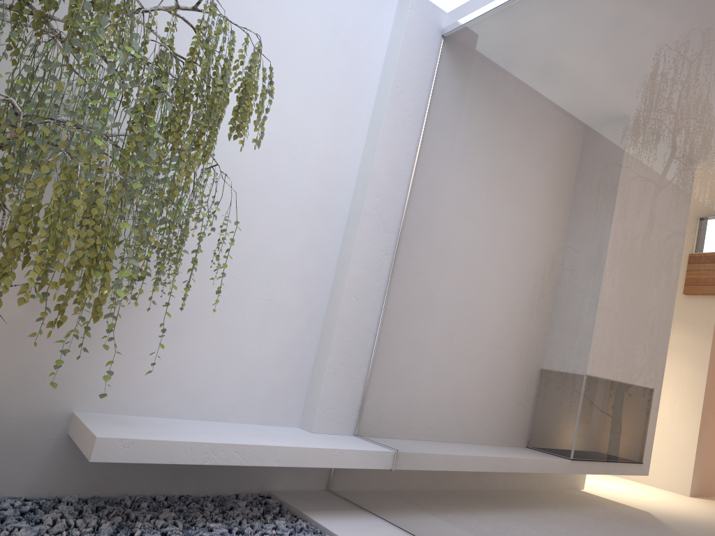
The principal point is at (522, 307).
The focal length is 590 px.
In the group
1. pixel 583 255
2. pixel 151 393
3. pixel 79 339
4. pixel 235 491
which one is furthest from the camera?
pixel 235 491

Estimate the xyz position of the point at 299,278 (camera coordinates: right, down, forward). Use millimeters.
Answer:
(-1396, -180, 3656)

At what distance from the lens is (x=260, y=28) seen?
11.3 feet

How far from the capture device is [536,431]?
2.67m

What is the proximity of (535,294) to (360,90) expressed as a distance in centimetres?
207

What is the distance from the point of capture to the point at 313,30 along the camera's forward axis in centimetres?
366

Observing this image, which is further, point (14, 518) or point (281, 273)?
point (281, 273)

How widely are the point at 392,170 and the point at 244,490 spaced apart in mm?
2164

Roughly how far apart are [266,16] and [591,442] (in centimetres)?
310

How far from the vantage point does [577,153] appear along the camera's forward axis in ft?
9.47

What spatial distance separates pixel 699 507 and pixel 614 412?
0.50m

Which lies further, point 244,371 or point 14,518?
point 244,371

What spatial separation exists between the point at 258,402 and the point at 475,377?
1423mm

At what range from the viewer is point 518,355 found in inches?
113

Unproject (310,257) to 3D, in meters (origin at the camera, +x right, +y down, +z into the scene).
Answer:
(-1.34, -0.31, 3.70)

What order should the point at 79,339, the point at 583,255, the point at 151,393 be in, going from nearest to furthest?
1. the point at 583,255
2. the point at 79,339
3. the point at 151,393

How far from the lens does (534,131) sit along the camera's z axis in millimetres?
3158

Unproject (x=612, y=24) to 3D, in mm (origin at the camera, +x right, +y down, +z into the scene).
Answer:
(417, -1410, 2918)

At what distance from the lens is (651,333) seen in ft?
7.72

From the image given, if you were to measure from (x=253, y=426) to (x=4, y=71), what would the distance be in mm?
2090

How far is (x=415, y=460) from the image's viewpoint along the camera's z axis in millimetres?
3252

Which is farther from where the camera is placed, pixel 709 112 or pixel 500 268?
pixel 500 268

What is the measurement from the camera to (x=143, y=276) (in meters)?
2.56
